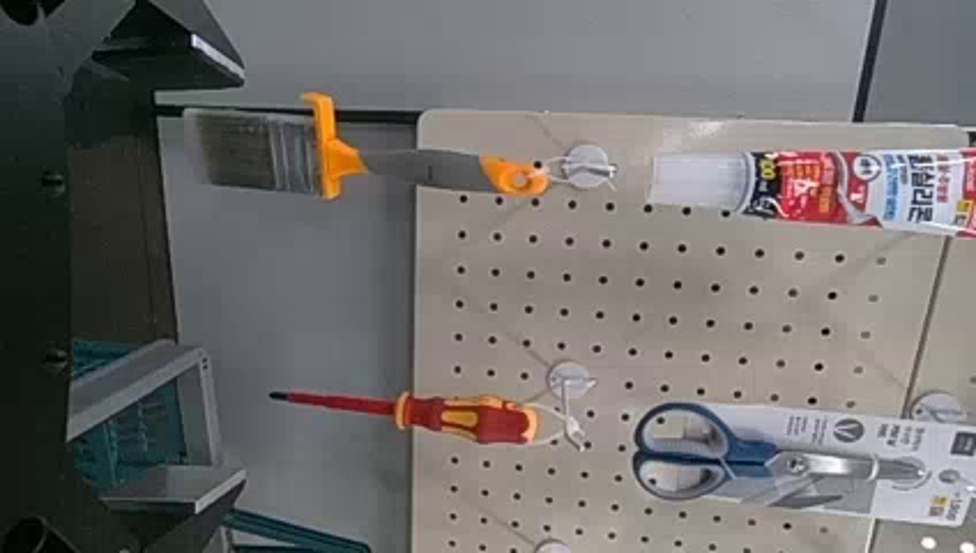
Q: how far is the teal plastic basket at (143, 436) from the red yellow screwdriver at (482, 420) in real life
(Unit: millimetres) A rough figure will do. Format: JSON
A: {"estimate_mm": 242}
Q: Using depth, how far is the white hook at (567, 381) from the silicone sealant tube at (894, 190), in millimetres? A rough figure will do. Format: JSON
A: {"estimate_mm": 251}
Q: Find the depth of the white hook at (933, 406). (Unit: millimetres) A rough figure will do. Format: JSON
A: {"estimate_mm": 386}
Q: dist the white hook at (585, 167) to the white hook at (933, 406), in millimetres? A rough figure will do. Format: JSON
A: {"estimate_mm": 330}
